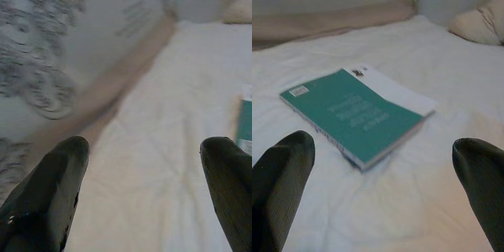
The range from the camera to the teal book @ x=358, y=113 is three hundred fifty-three millimetres.
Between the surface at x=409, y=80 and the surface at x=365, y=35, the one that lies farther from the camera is the surface at x=365, y=35.
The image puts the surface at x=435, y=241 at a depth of two hundred twelve millimetres.
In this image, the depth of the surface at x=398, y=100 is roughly four hundred fifteen millimetres.
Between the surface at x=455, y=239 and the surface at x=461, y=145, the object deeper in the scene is the surface at x=455, y=239.
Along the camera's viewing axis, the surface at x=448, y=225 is two hundred twenty-six millimetres out.
